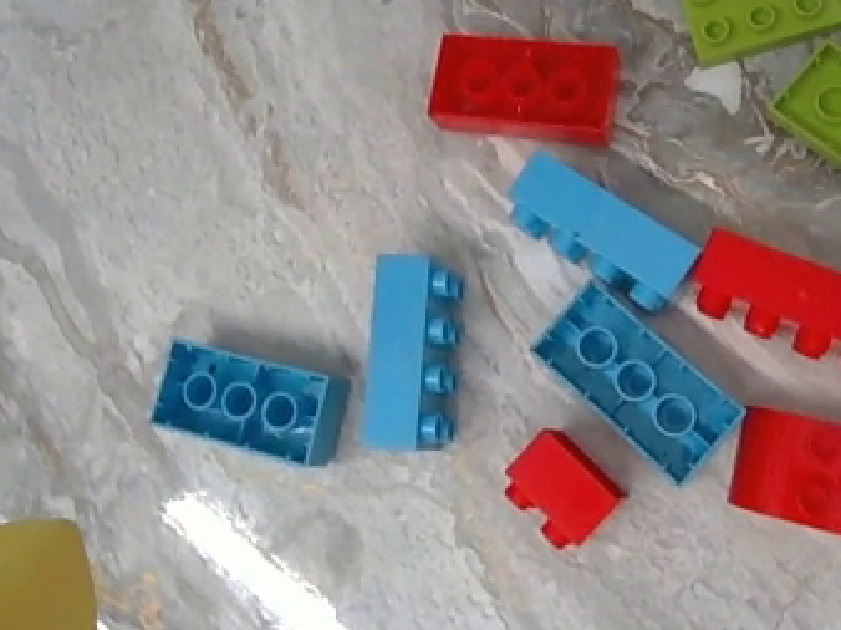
[request] If the picture were mirrored top-to-bottom, would the red brick near (523, 85) then sit nearer the bottom edge than the pale blue brick near (414, 352)?
[reply] yes
[request] If you cut out the darker blue brick near (250, 399) and the pale blue brick near (414, 352) and pasted them in a row keeping their left-to-right order, which would be leftmost, the darker blue brick near (250, 399) or the pale blue brick near (414, 352)?
[reply] the darker blue brick
[request] If the arm swaps the places of the pale blue brick near (414, 352) and the darker blue brick near (250, 399), which way does the pale blue brick near (414, 352) travel in the image, right or left?
[reply] left
